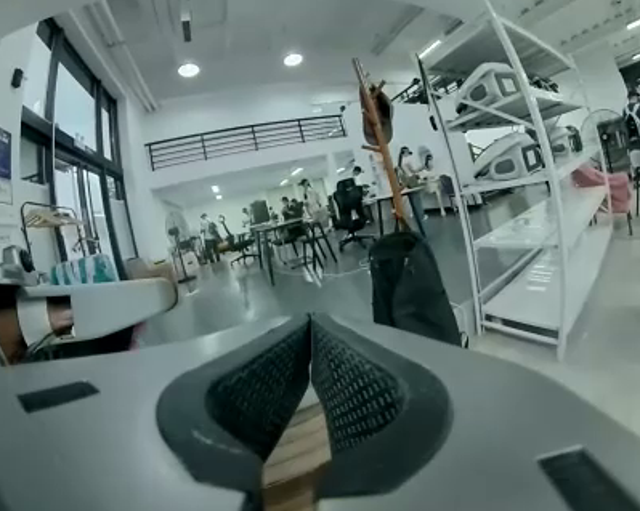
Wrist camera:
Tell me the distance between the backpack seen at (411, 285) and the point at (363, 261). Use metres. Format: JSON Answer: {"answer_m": 2.43}
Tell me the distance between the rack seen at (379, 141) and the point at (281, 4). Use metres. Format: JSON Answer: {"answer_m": 5.35}
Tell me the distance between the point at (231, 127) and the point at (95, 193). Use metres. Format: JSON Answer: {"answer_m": 3.89}
